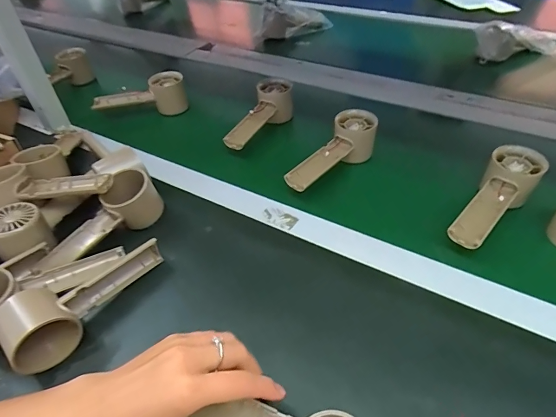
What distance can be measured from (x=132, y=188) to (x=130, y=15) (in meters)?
0.913

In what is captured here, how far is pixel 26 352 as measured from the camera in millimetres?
322

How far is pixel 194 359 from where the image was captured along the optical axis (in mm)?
255

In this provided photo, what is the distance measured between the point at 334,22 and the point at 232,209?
65.8 cm

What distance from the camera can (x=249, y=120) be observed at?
0.563 meters

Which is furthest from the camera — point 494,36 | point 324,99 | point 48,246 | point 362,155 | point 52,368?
point 494,36

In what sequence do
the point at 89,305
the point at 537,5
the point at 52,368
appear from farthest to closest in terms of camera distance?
the point at 537,5
the point at 89,305
the point at 52,368

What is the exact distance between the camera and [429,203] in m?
0.529

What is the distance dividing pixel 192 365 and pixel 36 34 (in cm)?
119.3

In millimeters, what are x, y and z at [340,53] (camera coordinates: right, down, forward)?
(162, -401, 959)

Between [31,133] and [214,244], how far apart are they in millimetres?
453

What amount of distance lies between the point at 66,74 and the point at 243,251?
58.7 centimetres

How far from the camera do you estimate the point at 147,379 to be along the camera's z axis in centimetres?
25.0

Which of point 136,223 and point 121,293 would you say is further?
point 136,223

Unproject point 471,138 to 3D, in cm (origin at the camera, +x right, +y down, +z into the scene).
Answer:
(34.7, -12.5, 66.3)

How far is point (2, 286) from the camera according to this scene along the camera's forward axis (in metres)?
0.351

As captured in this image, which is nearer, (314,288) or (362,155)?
(314,288)

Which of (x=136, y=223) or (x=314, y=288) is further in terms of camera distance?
(x=136, y=223)

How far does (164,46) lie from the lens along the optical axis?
97.2 centimetres

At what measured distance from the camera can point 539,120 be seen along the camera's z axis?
0.593m

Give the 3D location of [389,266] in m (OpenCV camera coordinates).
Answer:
(0.118, 0.062, 0.394)

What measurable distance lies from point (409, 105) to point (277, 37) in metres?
0.385

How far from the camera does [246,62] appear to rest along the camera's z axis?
78.5 cm
